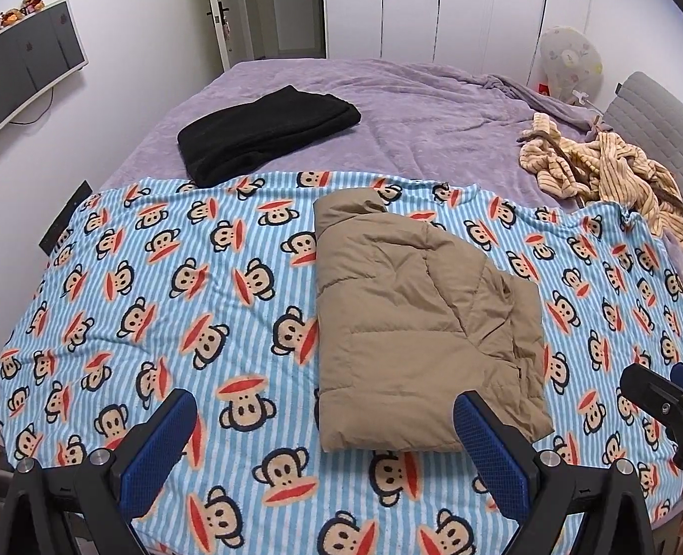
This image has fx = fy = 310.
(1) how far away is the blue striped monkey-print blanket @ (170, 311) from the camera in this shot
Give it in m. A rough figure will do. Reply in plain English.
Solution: Approximately 0.44 m.
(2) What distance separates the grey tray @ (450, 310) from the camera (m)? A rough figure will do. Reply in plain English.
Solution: I don't see a grey tray.
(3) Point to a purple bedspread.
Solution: (419, 111)
